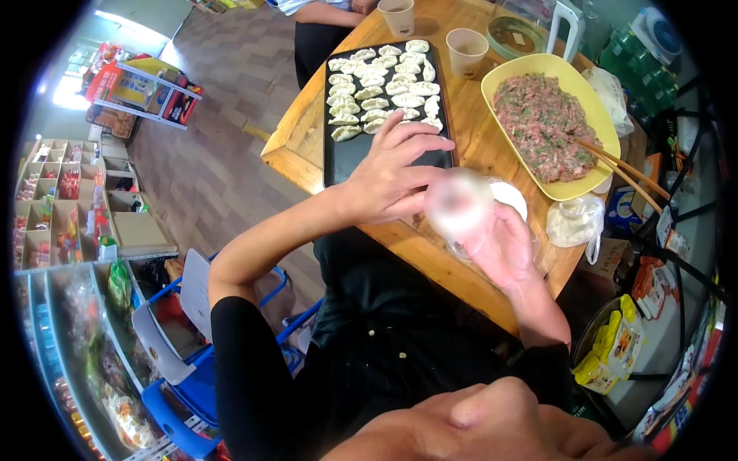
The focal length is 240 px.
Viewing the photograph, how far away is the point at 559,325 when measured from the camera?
275 millimetres

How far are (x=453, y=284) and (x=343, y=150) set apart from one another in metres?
0.31

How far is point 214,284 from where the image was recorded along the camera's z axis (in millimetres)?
271

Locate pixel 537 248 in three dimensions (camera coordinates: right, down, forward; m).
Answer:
(0.276, 0.023, 0.332)

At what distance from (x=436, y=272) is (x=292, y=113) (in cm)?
43.5

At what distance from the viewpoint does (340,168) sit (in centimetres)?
41.5

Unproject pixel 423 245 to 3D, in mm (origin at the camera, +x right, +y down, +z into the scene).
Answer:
(83, 18, 391)

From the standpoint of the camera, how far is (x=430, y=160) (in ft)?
1.22

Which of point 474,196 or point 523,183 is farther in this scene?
point 523,183

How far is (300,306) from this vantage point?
1.18 meters

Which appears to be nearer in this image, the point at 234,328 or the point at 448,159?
the point at 234,328

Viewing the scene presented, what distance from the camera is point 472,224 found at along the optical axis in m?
0.28

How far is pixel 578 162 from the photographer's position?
247 mm

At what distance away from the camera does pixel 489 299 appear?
36.9 centimetres

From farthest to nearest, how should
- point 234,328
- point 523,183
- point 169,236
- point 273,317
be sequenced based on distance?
point 169,236
point 273,317
point 523,183
point 234,328

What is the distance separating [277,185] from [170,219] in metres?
1.23

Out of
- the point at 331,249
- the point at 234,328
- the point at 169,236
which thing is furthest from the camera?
the point at 169,236

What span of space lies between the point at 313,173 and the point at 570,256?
0.52 metres

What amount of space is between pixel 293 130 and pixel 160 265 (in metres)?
1.65

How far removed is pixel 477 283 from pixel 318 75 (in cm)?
52.8

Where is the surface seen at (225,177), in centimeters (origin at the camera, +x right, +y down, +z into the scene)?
(-96.9, -37.0, 128.1)

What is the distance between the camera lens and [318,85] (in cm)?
42.6

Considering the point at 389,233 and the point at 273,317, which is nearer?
the point at 389,233
